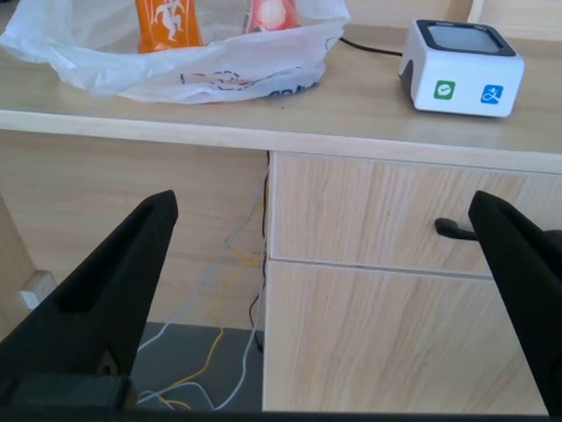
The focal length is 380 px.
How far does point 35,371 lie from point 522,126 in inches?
16.42

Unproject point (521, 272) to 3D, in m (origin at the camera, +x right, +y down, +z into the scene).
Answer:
(0.064, 0.016, 0.098)

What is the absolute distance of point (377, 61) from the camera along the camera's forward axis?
1.661 ft

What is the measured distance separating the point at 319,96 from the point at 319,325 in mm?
273

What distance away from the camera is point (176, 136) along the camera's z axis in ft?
1.092

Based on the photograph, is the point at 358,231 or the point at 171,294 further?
the point at 171,294

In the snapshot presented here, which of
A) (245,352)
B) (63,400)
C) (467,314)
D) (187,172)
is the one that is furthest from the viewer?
(245,352)

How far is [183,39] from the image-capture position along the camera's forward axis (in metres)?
0.391

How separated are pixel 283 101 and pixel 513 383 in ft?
1.628

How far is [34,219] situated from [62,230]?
2.84 inches

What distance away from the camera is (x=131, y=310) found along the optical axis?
95 mm

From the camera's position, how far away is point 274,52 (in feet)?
1.241

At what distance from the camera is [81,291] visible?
87mm

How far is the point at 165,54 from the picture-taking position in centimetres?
31.4

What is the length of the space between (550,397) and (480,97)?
334 millimetres

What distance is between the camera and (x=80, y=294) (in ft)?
0.285

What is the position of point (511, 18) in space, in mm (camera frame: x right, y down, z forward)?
(417, -349, 682)

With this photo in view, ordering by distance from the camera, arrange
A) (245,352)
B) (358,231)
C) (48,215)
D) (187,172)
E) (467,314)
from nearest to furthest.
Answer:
(358,231)
(467,314)
(187,172)
(48,215)
(245,352)

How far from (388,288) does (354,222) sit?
0.107 metres

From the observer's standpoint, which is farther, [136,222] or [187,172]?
[187,172]

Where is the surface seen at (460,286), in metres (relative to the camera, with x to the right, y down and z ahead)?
(0.202, 0.085, 0.422)

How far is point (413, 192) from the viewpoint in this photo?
0.351 metres

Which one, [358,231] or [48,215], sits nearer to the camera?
[358,231]
